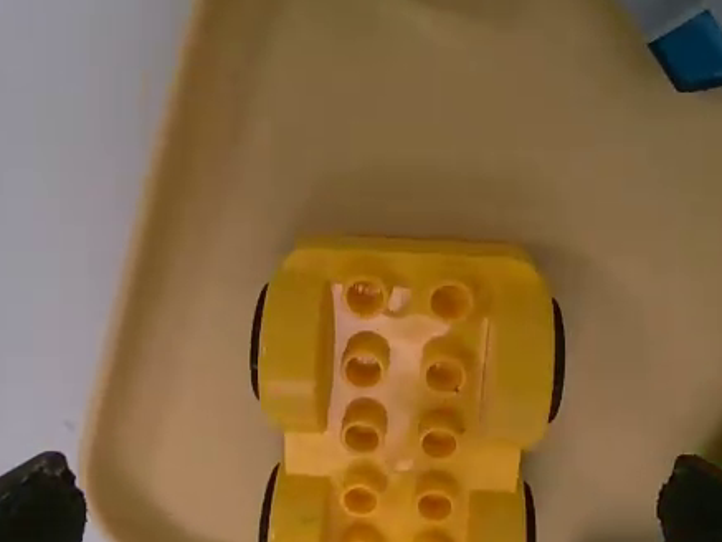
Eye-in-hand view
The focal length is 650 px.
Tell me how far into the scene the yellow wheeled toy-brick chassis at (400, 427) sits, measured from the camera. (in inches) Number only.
5.5
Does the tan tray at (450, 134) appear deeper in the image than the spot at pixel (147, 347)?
no
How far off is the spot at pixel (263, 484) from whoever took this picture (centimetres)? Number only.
17.5
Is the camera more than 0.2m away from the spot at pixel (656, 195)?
no
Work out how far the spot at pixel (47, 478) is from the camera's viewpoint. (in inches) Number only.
3.4
